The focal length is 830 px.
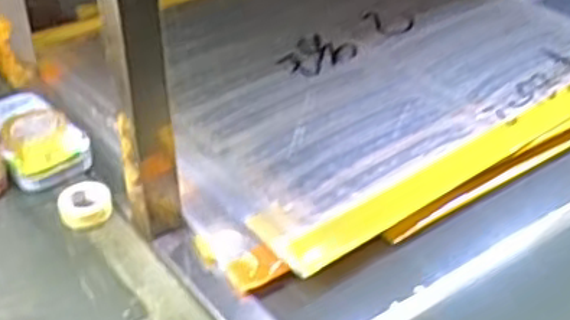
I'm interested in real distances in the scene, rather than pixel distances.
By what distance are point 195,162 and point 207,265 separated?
11.3 centimetres

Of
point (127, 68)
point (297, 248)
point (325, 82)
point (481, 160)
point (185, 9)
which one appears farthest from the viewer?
point (185, 9)

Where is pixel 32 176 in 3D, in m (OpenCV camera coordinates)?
(-0.198, 0.013, 0.674)

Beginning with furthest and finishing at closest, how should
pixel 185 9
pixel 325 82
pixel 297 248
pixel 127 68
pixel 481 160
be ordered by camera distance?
pixel 185 9
pixel 325 82
pixel 481 160
pixel 297 248
pixel 127 68

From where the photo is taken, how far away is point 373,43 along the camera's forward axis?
2.760ft

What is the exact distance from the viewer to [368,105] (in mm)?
752

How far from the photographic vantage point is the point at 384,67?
0.807 metres

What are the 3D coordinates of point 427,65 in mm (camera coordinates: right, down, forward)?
(140, -93, 803)

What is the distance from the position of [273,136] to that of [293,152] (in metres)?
0.028

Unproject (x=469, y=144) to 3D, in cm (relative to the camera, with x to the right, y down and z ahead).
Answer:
(16.0, -1.3, 70.8)

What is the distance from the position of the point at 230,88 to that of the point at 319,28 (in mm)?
144

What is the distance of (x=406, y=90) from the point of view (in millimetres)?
770

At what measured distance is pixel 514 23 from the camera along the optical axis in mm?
872

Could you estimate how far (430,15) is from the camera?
878 millimetres

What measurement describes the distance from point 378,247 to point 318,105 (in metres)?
0.171

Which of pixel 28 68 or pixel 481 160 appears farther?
pixel 28 68

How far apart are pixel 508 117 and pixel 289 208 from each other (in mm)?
231

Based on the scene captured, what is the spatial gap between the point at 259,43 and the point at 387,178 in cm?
23.8

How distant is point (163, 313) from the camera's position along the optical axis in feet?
1.907

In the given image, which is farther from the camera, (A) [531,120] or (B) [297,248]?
(A) [531,120]

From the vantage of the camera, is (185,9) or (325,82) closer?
(325,82)

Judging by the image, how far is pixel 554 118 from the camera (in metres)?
0.726

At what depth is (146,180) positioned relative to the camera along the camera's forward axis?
0.607m
